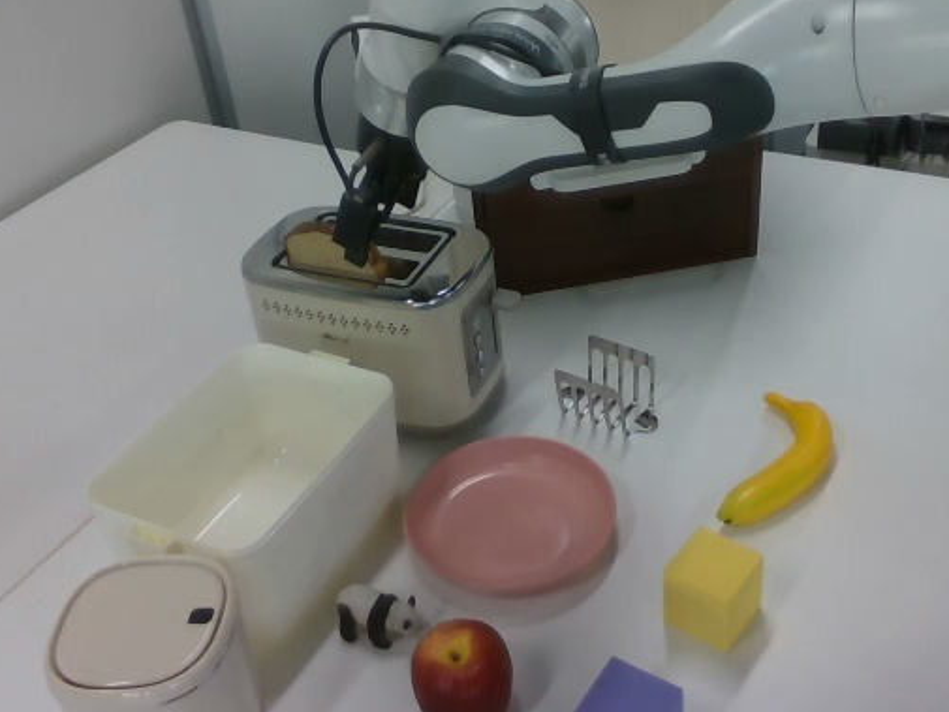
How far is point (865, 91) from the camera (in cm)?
69.9
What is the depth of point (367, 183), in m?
0.988
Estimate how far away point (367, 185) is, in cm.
98.4
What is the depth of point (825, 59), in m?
0.696
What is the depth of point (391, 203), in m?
1.006
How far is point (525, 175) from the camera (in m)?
0.794
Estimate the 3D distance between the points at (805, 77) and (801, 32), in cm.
2.8
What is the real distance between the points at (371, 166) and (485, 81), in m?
0.234
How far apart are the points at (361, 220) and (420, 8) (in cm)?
21.6
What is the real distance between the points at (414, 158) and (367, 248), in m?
0.113
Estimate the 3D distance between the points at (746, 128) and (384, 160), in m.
0.349
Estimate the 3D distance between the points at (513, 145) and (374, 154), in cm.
22.4
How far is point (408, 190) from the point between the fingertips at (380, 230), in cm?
4.8
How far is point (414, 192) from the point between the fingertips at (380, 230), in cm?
4.9
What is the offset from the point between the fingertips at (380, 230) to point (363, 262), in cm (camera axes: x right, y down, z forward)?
-1.1, 3.0, -3.9
